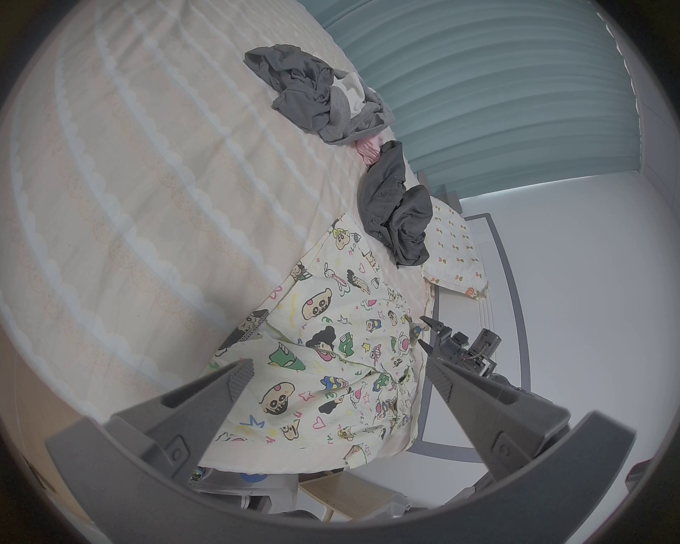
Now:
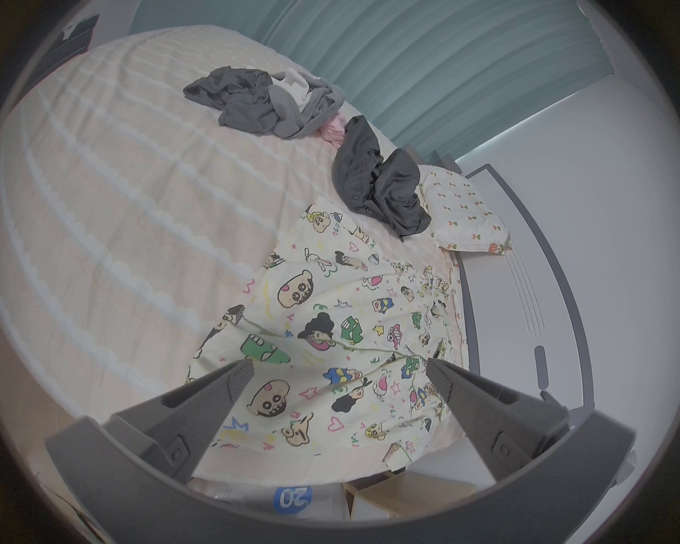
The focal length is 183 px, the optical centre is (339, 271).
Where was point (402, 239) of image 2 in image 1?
[398, 266]
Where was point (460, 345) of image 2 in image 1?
[420, 370]
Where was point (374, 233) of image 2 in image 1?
[379, 257]
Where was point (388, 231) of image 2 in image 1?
[389, 257]
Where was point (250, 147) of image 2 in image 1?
[297, 142]
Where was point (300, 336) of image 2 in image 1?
[308, 344]
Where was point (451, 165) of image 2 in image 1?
[455, 203]
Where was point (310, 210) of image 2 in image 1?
[336, 225]
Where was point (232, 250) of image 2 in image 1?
[265, 252]
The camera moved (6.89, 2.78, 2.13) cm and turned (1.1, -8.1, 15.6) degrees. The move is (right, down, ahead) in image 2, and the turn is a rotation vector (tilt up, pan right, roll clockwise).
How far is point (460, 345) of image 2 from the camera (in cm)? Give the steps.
Same point in image 1: (420, 370)
Lens distortion: too large to triangulate
Depth by eye ≈ 54.4 cm
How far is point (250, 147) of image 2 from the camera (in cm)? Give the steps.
Same point in image 1: (297, 142)
Lens distortion: too large to triangulate
Depth by eye ≈ 27.5 cm
